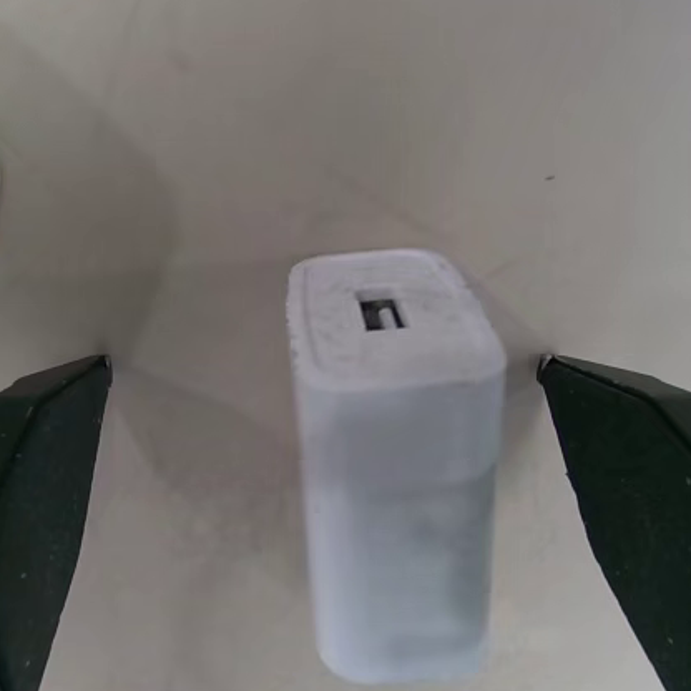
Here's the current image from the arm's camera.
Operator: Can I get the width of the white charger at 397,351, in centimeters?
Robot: 2.3 cm
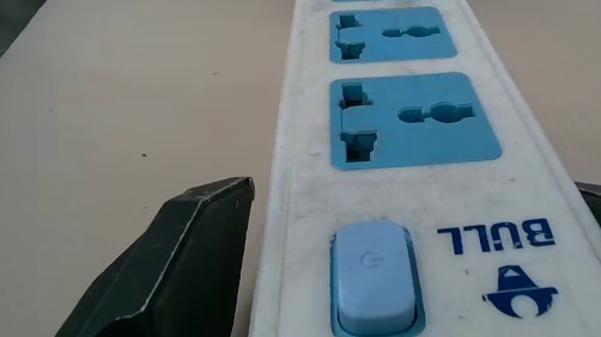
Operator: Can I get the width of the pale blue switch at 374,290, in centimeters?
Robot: 1.1 cm
